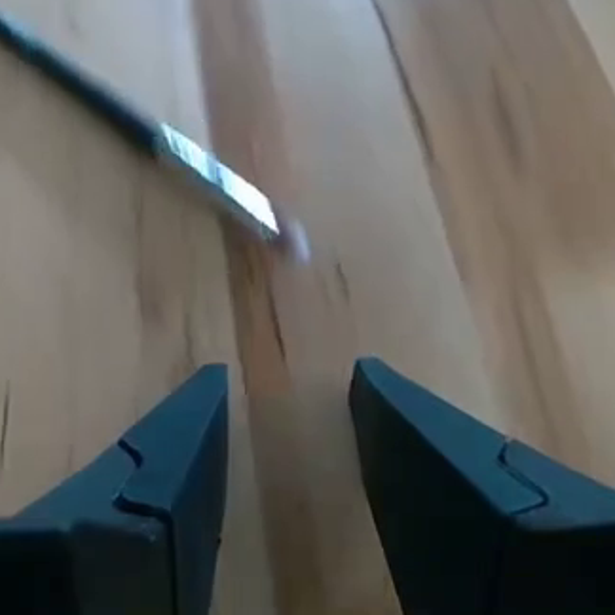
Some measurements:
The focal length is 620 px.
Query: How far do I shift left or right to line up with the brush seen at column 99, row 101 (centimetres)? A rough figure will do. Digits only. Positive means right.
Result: -4
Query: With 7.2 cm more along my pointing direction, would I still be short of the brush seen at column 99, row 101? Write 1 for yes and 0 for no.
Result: 0
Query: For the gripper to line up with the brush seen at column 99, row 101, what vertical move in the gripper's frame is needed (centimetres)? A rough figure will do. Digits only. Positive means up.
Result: +5
